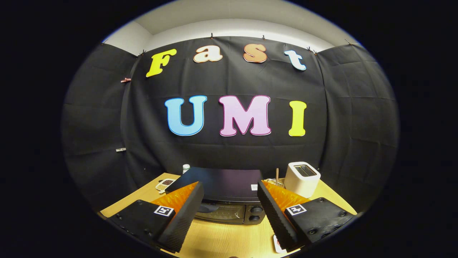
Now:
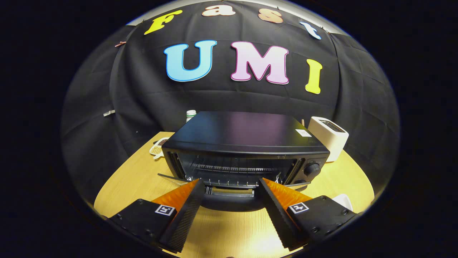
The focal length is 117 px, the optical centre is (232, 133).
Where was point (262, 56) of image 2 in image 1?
[246, 109]
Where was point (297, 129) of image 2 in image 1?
[252, 185]
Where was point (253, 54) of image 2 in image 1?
[237, 109]
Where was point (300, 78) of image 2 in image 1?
[283, 125]
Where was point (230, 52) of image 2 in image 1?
[218, 107]
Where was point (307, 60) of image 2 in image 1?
[290, 103]
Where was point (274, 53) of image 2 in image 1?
[257, 104]
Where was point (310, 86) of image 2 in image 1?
[293, 130]
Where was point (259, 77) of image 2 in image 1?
[243, 131]
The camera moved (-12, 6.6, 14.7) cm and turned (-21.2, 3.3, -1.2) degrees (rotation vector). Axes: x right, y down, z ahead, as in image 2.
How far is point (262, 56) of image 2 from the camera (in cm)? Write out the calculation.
In image 1: (246, 109)
Lens distortion: too large to triangulate
Depth ≈ 53.0 cm
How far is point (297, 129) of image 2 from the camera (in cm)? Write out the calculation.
In image 1: (252, 185)
Lens distortion: too large to triangulate
Depth ≈ 24.5 cm
